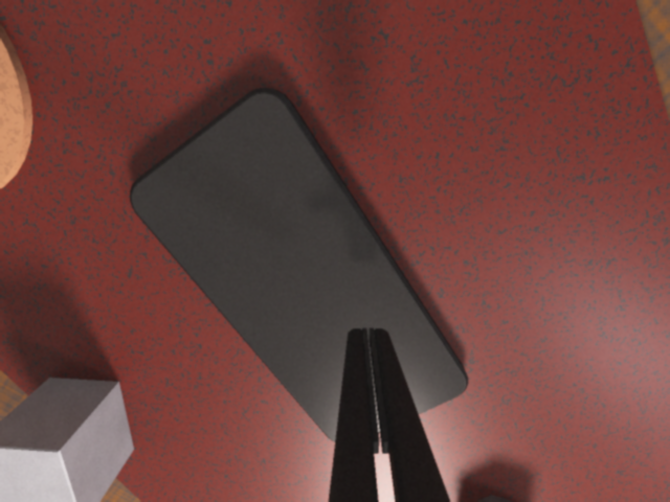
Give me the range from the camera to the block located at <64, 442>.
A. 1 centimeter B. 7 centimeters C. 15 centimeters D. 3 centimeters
C

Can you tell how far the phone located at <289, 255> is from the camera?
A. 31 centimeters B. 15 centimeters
B

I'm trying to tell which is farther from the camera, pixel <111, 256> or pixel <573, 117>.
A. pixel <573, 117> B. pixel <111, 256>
B

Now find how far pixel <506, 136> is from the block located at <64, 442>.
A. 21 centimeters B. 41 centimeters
A

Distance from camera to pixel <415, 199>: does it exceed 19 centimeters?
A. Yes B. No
B

